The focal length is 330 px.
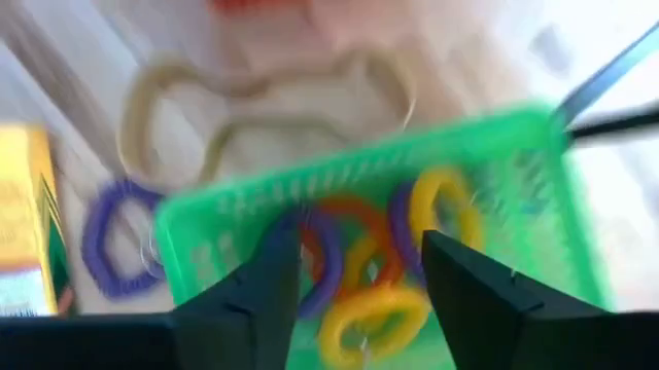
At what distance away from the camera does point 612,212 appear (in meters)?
0.19

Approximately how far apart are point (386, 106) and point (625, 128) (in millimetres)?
144

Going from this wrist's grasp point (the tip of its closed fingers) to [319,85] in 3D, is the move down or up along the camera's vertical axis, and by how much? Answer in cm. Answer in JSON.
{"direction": "up", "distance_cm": 7.1}

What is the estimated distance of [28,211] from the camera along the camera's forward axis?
0.481ft

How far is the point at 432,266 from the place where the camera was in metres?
0.10

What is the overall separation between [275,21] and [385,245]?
130 millimetres

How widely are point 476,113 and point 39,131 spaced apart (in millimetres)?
218

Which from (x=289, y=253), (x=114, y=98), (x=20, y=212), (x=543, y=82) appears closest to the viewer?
(x=289, y=253)

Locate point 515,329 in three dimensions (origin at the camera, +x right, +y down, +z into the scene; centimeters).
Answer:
(3.3, 2.7, 6.1)

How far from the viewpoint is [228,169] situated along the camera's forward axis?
0.560 ft

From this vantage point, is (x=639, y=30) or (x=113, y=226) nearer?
(x=113, y=226)

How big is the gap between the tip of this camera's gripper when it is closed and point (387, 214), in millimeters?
50

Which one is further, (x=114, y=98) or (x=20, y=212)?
(x=114, y=98)

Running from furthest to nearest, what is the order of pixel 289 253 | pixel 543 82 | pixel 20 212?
1. pixel 543 82
2. pixel 20 212
3. pixel 289 253

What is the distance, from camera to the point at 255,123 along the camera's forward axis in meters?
0.17

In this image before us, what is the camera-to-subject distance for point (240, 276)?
0.237 ft

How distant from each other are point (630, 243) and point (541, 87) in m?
0.10

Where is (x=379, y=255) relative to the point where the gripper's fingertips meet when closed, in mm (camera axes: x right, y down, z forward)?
(10, 14, 46)

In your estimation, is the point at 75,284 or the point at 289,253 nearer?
the point at 289,253

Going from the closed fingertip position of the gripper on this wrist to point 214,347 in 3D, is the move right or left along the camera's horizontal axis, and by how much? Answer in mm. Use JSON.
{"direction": "left", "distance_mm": 27}

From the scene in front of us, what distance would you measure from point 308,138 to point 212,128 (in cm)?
5.0

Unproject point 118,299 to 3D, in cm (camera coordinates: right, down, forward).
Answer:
(-10.7, 5.7, 16.2)

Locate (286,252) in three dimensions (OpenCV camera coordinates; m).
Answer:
(-0.013, 0.018, 0.087)

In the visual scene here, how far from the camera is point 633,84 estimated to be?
0.651ft

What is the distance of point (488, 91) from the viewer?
0.619 feet

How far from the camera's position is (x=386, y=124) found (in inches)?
7.07
